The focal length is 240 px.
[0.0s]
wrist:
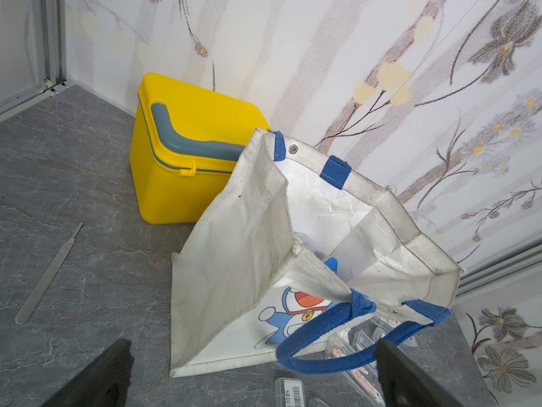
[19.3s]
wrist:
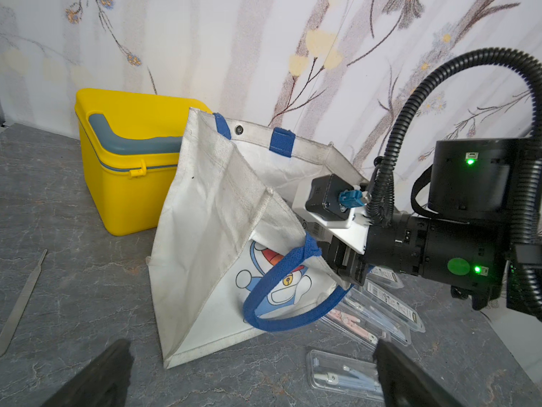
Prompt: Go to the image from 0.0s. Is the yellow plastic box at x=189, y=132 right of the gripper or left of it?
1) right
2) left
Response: 2

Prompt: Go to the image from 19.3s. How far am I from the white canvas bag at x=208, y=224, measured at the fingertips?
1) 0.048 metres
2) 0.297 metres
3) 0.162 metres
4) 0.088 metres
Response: 3

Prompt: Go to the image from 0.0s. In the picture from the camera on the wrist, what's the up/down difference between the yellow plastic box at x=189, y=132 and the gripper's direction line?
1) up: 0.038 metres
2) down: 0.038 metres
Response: 1

